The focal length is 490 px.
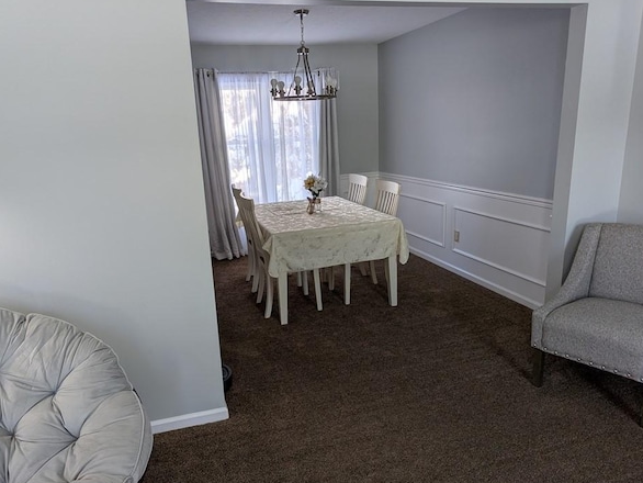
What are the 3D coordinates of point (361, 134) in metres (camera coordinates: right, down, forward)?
(0.47, -1.26, 5.77)

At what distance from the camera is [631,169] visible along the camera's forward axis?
2950mm

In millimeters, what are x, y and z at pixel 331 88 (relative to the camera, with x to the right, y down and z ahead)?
(83, -1220, 3894)

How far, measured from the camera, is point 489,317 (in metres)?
3.63

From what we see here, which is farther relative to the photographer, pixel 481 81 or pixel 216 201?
pixel 216 201

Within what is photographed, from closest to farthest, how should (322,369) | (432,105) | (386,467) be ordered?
(386,467), (322,369), (432,105)

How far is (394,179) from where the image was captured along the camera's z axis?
558cm

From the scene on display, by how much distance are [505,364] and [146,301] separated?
6.88 ft

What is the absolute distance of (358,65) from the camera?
5.58 m

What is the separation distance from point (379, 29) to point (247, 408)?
3696 mm

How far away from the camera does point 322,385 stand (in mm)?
2779

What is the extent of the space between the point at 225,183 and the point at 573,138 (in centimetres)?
353

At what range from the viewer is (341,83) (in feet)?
18.3

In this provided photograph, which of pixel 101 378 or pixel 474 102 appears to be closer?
pixel 101 378

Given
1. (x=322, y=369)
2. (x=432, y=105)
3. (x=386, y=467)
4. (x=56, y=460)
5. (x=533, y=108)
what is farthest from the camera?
(x=432, y=105)

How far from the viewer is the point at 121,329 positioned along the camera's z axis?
2213 mm

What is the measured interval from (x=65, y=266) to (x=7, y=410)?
0.66 metres

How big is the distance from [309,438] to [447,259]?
2921 millimetres

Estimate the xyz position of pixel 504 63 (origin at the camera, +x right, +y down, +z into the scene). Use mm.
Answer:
(1420, -1386, 3819)

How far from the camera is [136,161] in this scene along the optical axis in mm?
2052

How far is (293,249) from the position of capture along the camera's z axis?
11.3ft

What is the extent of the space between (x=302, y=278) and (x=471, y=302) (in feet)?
4.74

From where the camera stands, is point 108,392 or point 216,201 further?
point 216,201
